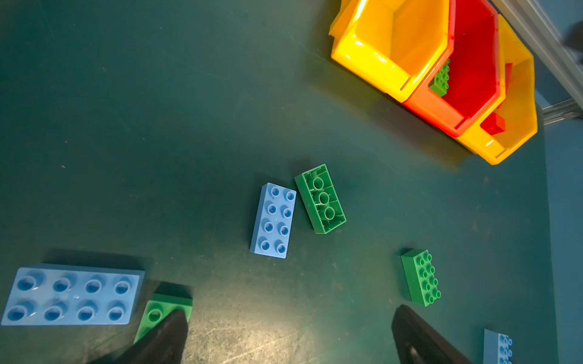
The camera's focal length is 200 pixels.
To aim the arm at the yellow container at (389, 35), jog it 0.159 meters to the right and 0.155 meters up.
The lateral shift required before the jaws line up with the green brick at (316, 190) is 0.035 meters to the right.
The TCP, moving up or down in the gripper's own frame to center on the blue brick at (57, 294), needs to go 0.023 meters down.
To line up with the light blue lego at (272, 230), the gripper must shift left.
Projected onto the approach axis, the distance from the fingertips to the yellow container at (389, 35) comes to 0.310 meters.
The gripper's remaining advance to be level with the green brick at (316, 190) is 0.136 meters.
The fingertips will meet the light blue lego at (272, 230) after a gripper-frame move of 0.012 meters to the left, 0.024 meters down and 0.098 meters forward.
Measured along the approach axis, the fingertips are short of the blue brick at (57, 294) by 0.032 meters.
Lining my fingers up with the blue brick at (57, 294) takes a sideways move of 0.147 meters to the left.
